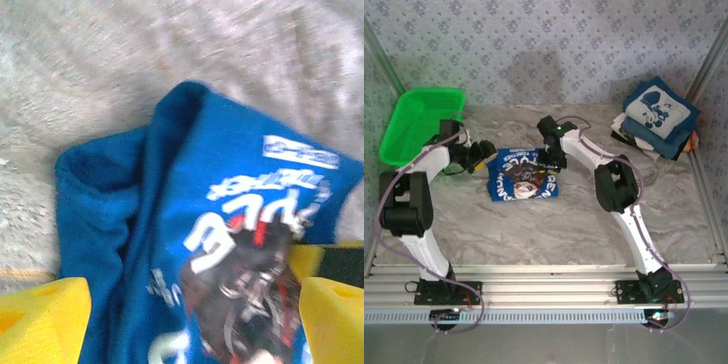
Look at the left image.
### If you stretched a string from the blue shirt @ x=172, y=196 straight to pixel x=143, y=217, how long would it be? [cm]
around 1.7 centimeters

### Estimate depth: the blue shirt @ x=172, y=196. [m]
around 0.144 meters

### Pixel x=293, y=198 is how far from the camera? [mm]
around 209 millimeters

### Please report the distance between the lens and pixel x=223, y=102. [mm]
around 140 millimeters

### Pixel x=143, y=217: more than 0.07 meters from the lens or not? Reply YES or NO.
YES

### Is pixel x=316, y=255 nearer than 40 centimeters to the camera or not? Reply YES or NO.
YES

